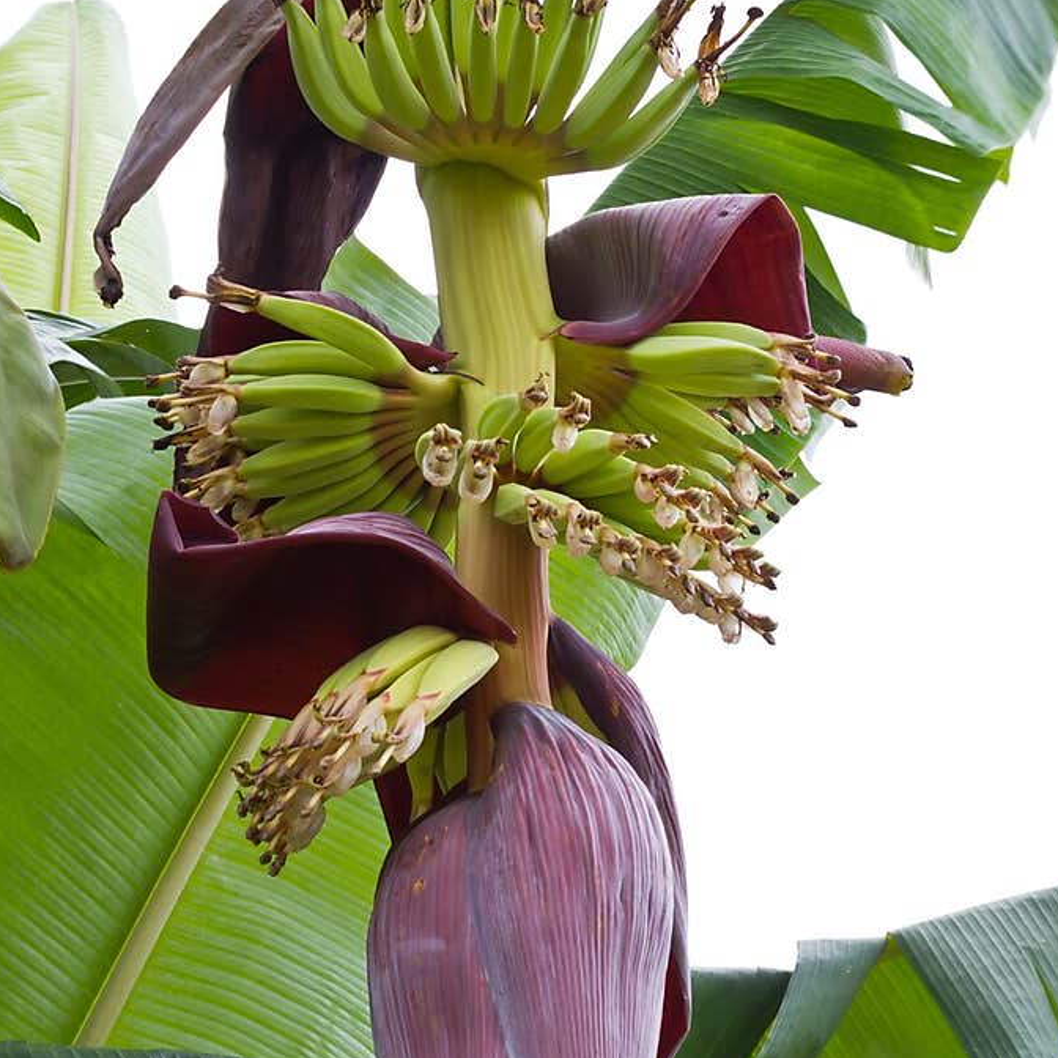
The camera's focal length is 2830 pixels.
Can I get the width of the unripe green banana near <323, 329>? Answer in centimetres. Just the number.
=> 1.4
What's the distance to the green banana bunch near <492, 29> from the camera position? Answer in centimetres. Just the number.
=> 107.6
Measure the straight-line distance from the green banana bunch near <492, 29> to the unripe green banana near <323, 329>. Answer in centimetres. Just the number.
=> 14.1
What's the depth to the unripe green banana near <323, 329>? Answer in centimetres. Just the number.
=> 103.0
